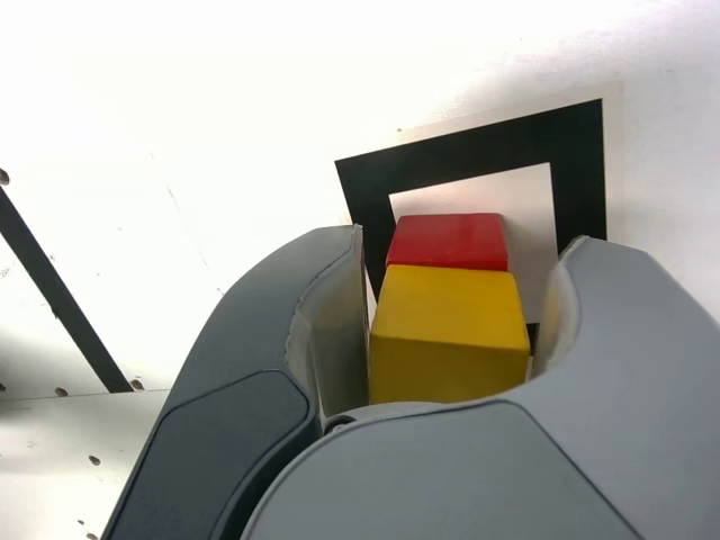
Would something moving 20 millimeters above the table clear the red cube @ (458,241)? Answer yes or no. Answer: No.
